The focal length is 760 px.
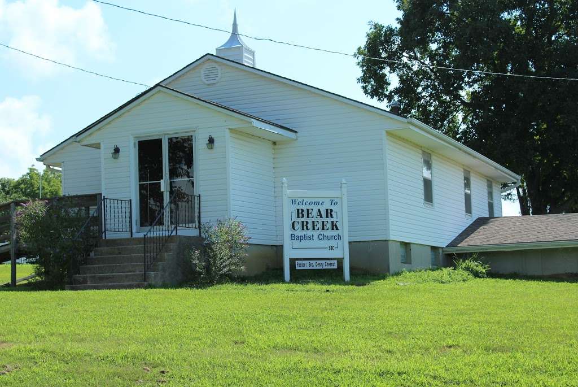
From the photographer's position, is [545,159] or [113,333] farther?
[545,159]

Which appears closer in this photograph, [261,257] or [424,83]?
[261,257]

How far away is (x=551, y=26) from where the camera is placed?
32.7 m

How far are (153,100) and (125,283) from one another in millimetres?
4979

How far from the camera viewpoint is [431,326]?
393 inches

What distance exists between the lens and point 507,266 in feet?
71.8

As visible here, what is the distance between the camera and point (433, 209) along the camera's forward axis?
22.2m

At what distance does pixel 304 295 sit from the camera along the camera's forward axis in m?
13.6

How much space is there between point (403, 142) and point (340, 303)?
8615mm

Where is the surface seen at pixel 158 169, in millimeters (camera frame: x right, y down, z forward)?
(-3150, -588, 18469)

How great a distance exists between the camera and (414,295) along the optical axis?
548 inches

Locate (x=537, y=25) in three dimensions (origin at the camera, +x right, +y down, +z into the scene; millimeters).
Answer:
(10775, -7290, 33062)

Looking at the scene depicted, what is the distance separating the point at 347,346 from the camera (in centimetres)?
882

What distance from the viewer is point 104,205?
1817cm

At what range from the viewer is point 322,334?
9492 millimetres

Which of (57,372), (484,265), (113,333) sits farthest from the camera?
(484,265)

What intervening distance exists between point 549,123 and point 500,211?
479 cm

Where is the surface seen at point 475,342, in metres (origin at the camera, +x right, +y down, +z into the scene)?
(2.18, 1.74, 8.92)

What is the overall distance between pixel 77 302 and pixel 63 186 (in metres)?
10.9

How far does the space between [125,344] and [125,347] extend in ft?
0.53

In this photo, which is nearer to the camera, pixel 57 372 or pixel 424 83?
pixel 57 372

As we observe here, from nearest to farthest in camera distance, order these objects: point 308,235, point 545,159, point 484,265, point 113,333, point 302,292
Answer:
point 113,333 < point 302,292 < point 308,235 < point 484,265 < point 545,159

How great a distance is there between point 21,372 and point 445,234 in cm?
1710
